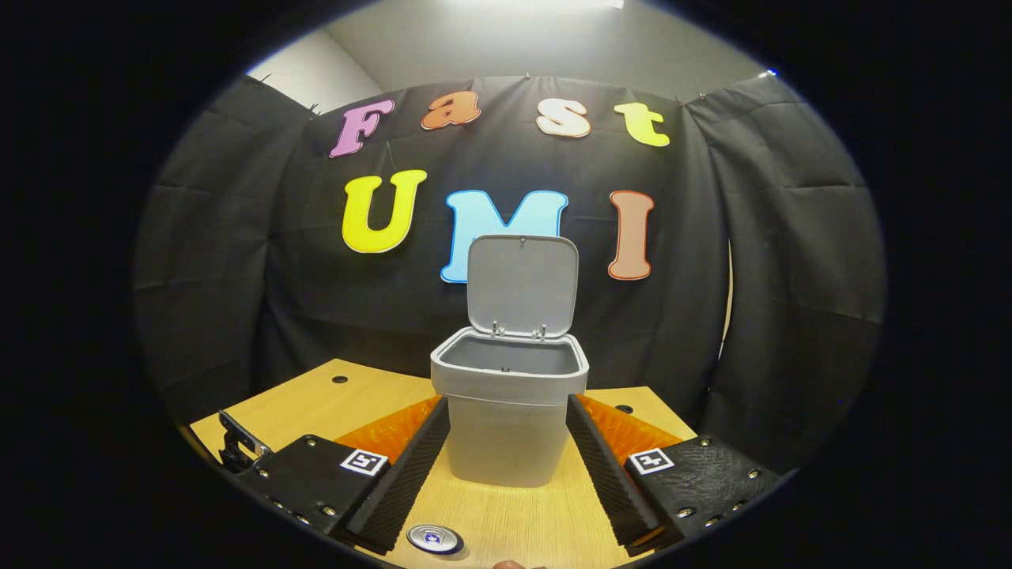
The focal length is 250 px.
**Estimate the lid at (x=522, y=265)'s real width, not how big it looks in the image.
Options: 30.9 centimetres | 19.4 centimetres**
19.4 centimetres

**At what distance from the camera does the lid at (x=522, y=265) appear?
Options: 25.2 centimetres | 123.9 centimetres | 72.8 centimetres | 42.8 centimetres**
42.8 centimetres

